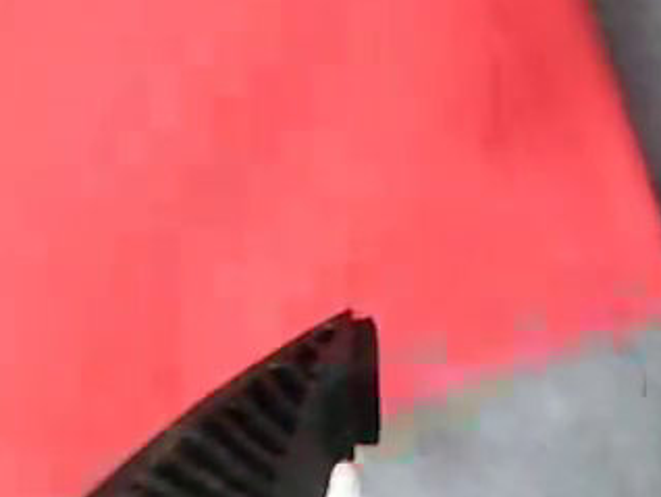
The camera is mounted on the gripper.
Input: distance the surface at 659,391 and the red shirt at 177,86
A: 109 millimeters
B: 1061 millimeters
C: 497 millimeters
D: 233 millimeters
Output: A
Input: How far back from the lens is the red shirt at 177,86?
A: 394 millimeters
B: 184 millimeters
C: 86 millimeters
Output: B
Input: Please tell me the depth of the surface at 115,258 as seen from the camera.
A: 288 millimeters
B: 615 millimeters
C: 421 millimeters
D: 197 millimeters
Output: D
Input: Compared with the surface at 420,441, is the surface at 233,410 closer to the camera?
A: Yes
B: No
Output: A
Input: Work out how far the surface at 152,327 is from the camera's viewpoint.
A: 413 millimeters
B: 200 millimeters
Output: B
